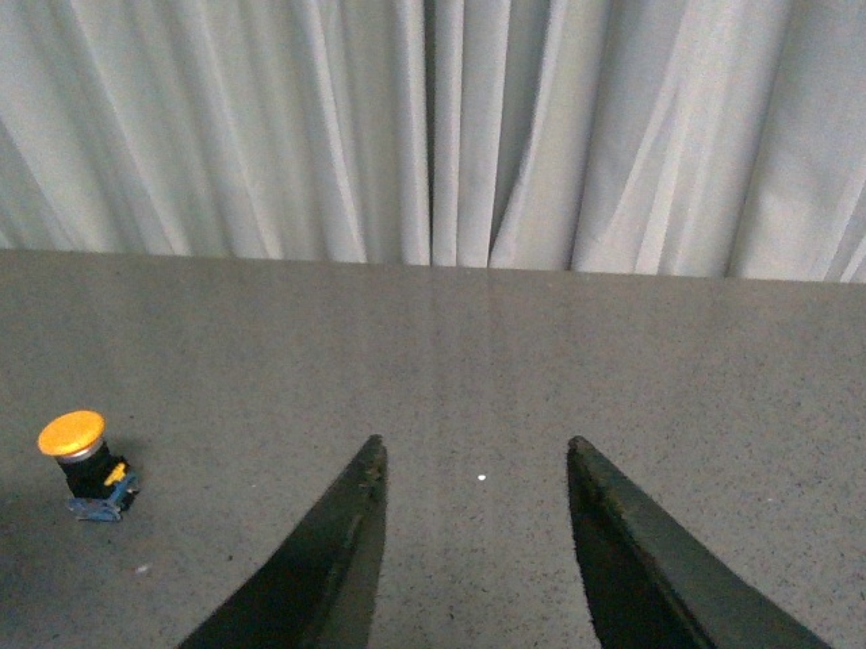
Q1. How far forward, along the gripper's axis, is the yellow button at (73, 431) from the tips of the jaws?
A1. 18.8 cm.

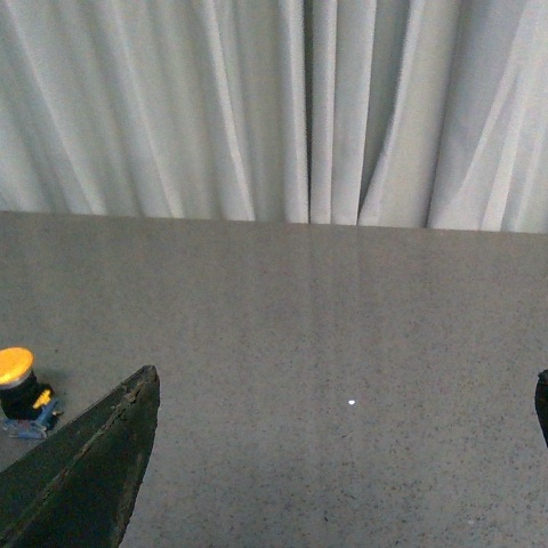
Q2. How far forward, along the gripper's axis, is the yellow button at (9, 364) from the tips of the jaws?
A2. 18.9 cm.

